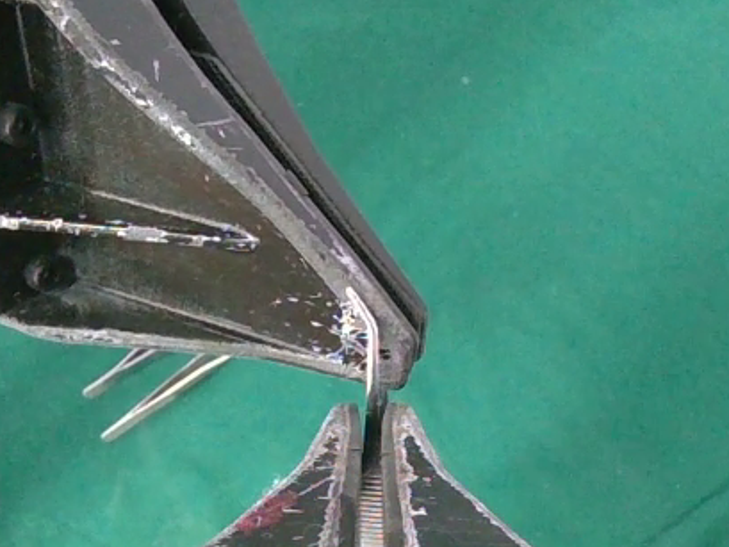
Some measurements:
Prompt: Guess how far the spot at (163, 269) is from the lens.
Response: 148 mm

Prompt: Is the spot at (291, 392) in front of the spot at (97, 250), as seen from the camera? (yes/no)
Response: No

Prompt: Estimate the distance that separates the spot at (678, 398) and the spot at (97, 250).
Response: 289 mm

Prompt: Give me the range from the camera to the spot at (122, 61).
Response: 115 mm

Prompt: In this picture, how far from the camera is the spot at (678, 398)?
Response: 351 mm

